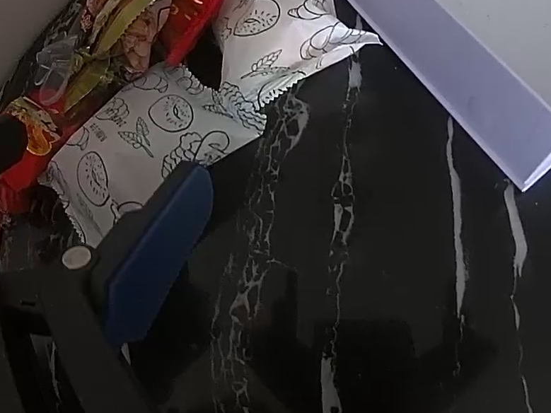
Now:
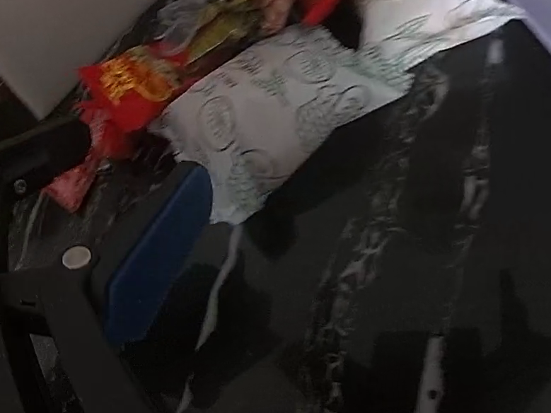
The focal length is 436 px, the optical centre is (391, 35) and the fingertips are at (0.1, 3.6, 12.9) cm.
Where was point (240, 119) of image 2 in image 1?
[112, 173]
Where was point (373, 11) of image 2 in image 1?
[229, 48]
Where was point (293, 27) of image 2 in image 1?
[157, 67]
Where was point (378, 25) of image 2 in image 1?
[235, 63]
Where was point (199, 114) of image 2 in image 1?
[78, 169]
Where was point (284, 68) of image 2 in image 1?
[148, 118]
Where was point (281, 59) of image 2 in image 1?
[145, 106]
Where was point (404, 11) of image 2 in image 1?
[258, 48]
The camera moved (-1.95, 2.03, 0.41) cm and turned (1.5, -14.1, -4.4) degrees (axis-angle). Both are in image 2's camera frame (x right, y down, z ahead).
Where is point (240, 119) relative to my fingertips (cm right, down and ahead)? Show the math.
In image 1: (112, 173)
Lens distortion: too large to triangulate
Depth by eye: about 16.5 cm
Right of the camera: about -6.1 cm
Down from the camera: about 3.4 cm
Offset = (right, down, depth) - fingertips = (-6.1, 3.4, 16.5) - (0.1, 3.6, 12.9) = (-6.2, -0.2, 3.6) cm
Between the fingers? no
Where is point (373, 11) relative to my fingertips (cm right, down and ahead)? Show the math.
In image 1: (229, 48)
Lens distortion: small
Without the rotation = (229, 48) rotated by (-1.5, 14.1, 4.4) degrees = (342, 51)
Disparity in y = 51 - 11 = 40 px
Pixels from centre = 51 - 35 = 16 px
Depth = (focal length * move down - pixels from centre * move ahead) / disparity = (436 * 2.03 - 16 * 0.41) / 40 = (885.08 - 6.56) / 40 = 878.52 / 40 = 22.0 cm
Right of the camera = (x - centre x) * depth / focal length = (373 - 391) * 22.0 / 436 = -0.9 cm
Down from the camera = (y - centre y) * depth / focal length = (11 - 35) * 22.0 / 436 = -1.2 cm
Offset = (right, down, depth) - fingertips = (-0.9, -1.2, 22.0) - (0.1, 3.6, 12.9) = (-1.0, -4.8, 9.1) cm
Between the fingers? no
